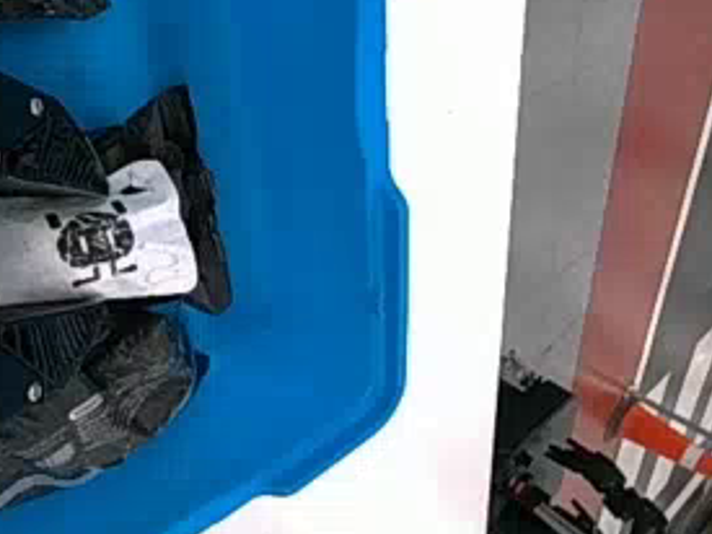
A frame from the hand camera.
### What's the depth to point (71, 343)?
16.4 centimeters

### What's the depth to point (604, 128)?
220.5 centimeters

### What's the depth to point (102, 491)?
22.8 centimeters

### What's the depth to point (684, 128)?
274.4 centimeters

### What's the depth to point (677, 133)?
270.1 centimeters

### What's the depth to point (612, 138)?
228.4 centimeters

